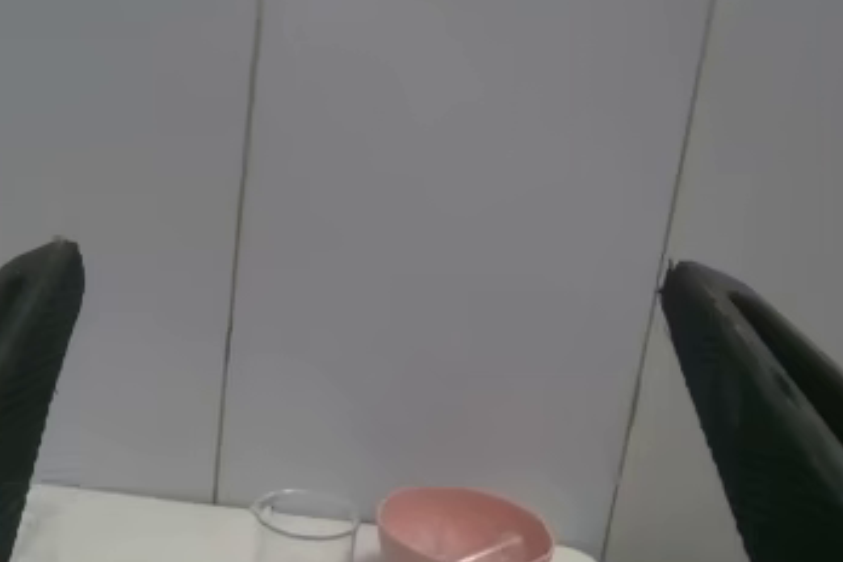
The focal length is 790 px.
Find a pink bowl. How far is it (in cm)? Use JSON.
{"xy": [439, 522], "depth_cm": 72.2}
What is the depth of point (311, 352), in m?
0.77
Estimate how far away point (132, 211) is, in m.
0.76
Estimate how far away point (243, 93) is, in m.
0.73
